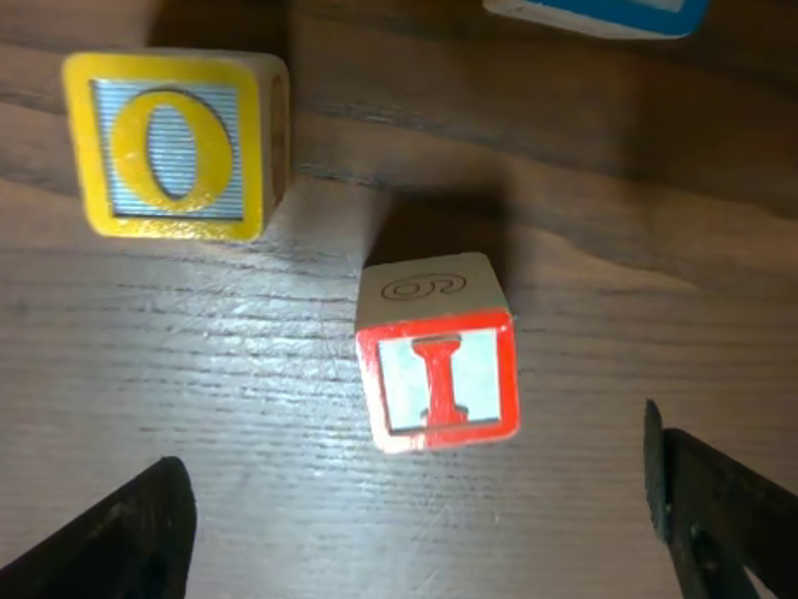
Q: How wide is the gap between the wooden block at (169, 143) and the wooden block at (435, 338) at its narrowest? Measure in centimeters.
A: 2.4
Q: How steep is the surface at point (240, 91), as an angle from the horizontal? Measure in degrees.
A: 3
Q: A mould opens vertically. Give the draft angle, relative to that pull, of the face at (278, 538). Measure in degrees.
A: 90
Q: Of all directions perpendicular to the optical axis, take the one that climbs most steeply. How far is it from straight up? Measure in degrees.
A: 64
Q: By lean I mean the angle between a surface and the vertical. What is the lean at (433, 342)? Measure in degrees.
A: 86
